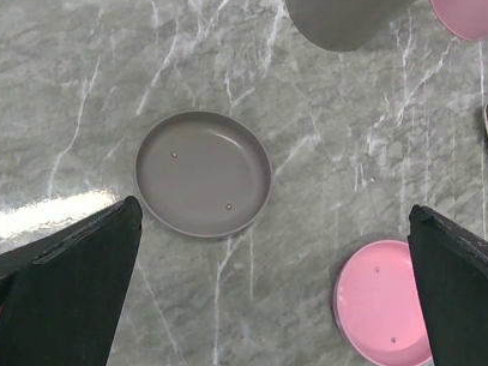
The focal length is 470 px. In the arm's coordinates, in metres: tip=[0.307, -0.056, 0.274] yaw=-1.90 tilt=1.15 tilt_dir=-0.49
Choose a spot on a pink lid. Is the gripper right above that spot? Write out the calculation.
Pink lid: pixel (378, 310)
Spot straight below the gripper: (174, 249)
Error right in the picture ≈ 0.187 m
Error up in the picture ≈ -0.049 m
Picture right, in the arm's axes = (cos(yaw), sin(yaw)) = (cos(-1.90), sin(-1.90)) = (-0.323, -0.946)
Picture up, in the arm's axes = (-sin(yaw), cos(yaw)) = (0.946, -0.323)
Move = error right · picture right + error up · picture up = 0.187 · (-0.323, -0.946) + (-0.049) · (0.946, -0.323) = (-0.107, -0.161) m
Goal = tip + move = (0.307, -0.056) + (-0.107, -0.161) = (0.200, -0.217) m
Length of the move = √((-0.107)² + (-0.161)²) = 0.193 m
Lined up (within 0.02 m)? 0.193 ≥ 0.02, so no
